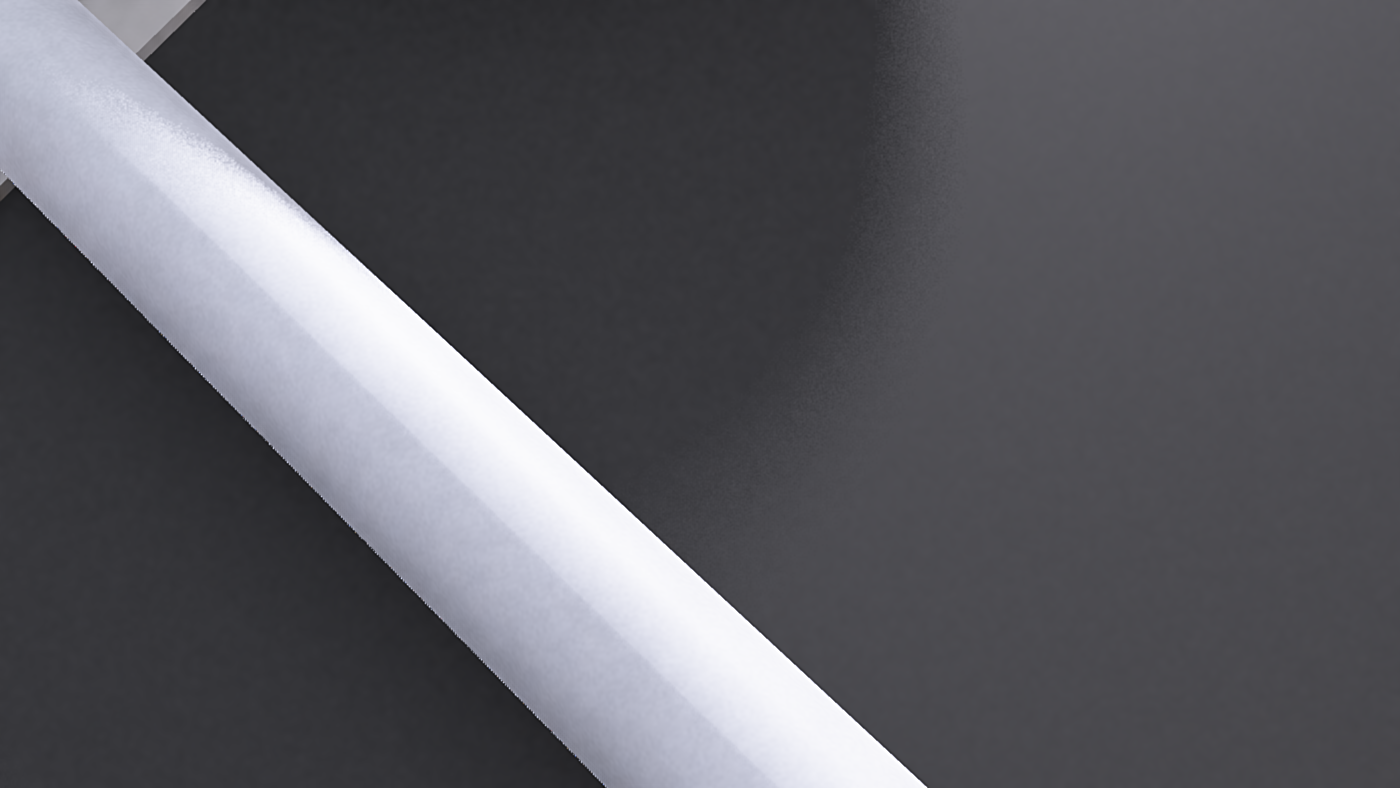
point (691, 770) vs point (433, 308) nearer:
point (691, 770)
point (3, 69) distance from lens (inches):
12.0
depth to point (508, 410) (inches):
10.7
viewer distance to point (156, 125) (inches):
11.7
point (244, 355) camera distance (inches):
11.0
distance camera to point (1035, 696) (inches):
10.8
